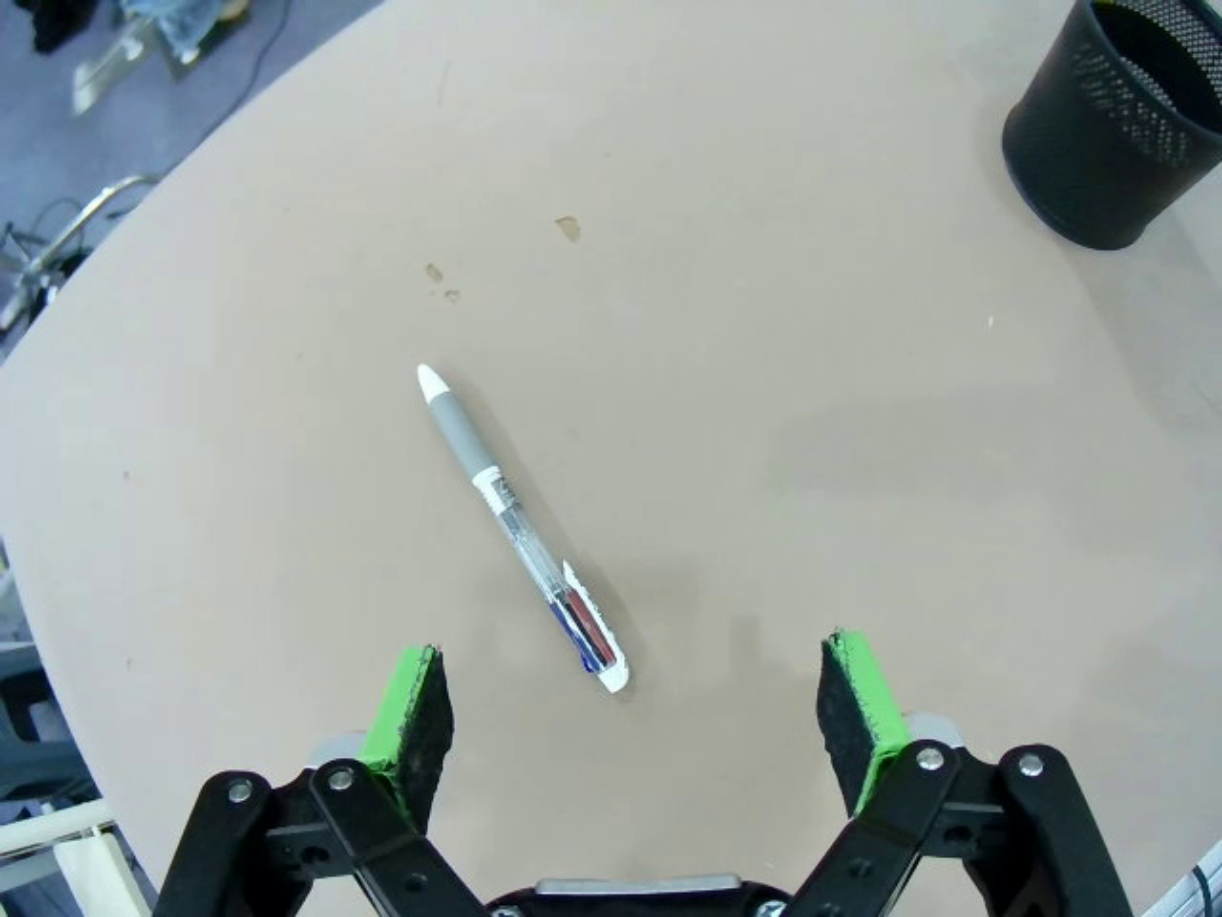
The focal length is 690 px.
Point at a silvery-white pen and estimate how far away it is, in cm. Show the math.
Pixel: (518, 533)
Endpoints: (425, 366), (622, 689)
Span in the image = √((622 − 425)² + (689 − 366)²) = 378 px
Actual span ≈ 13.9 cm
Distance = focal length × actual span / span in the image = 690 × 13.9 / 378 = 25.4 cm
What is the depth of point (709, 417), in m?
0.247
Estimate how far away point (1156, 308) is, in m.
0.224
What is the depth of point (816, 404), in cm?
24.1
